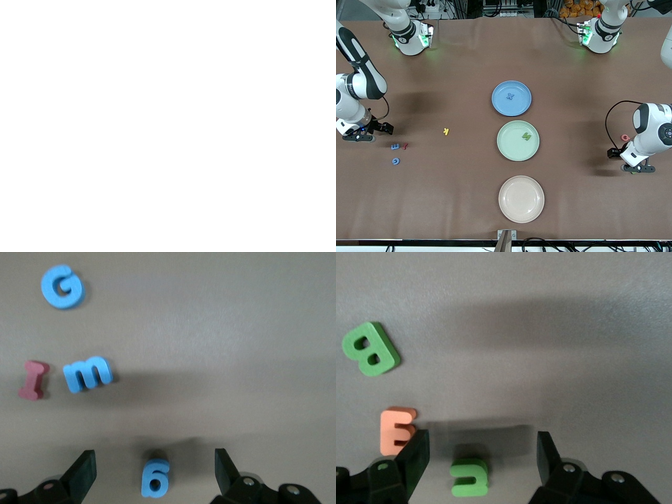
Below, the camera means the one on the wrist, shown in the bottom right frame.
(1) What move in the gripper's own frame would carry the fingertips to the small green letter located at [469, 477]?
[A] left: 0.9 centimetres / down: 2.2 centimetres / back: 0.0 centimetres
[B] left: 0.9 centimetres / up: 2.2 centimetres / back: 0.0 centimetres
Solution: A
